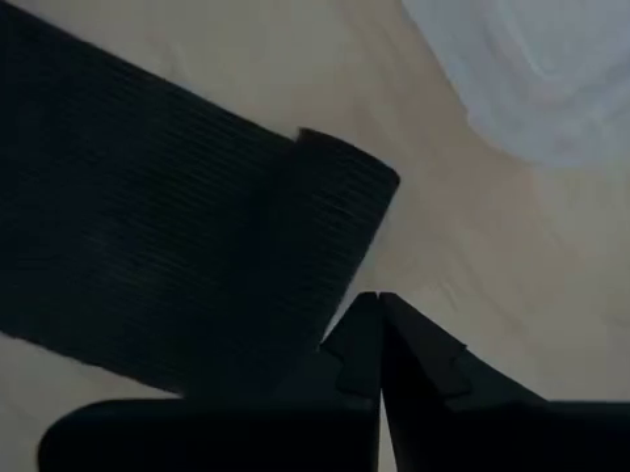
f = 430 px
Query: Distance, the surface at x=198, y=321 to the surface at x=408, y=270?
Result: 0.076 metres
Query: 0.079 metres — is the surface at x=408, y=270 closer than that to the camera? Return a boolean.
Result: false
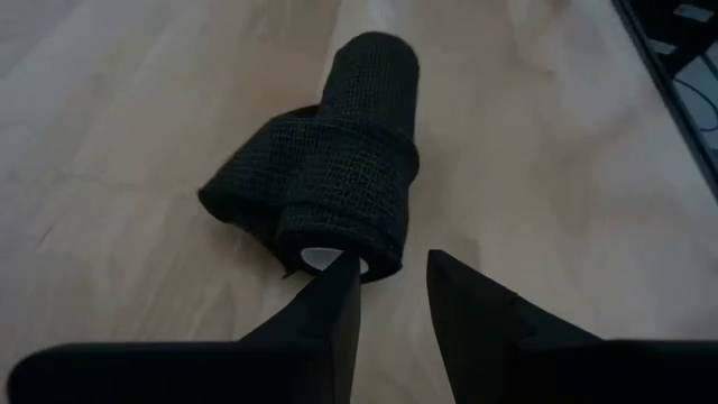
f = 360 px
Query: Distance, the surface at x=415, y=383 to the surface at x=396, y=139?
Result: 0.085 metres
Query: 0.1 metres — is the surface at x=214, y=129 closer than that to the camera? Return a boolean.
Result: false
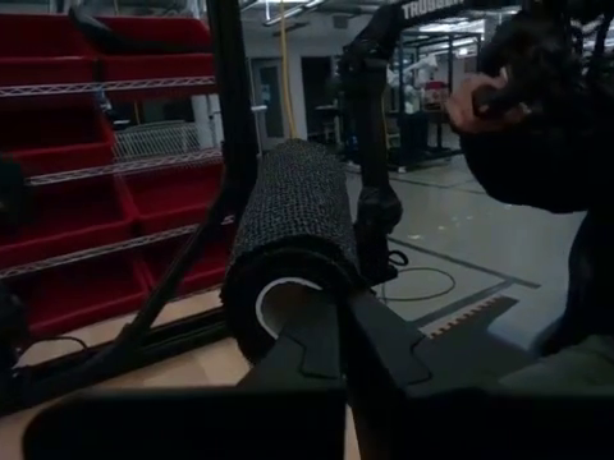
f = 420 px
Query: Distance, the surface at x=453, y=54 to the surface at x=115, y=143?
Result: 5.019 metres
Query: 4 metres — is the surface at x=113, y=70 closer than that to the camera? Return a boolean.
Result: true
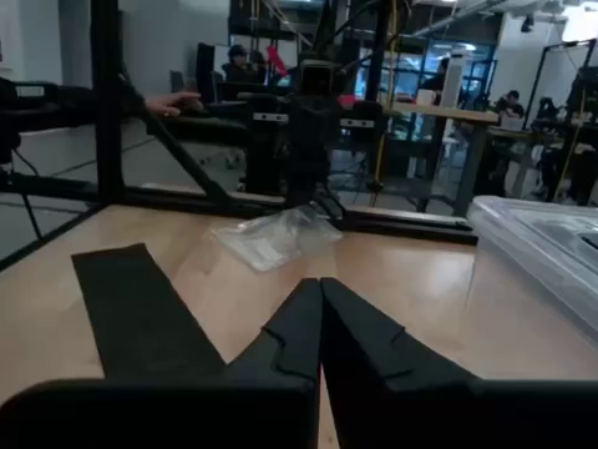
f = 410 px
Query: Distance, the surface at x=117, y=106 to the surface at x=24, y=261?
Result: 0.340 metres
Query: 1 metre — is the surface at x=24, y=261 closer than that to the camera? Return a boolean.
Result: true
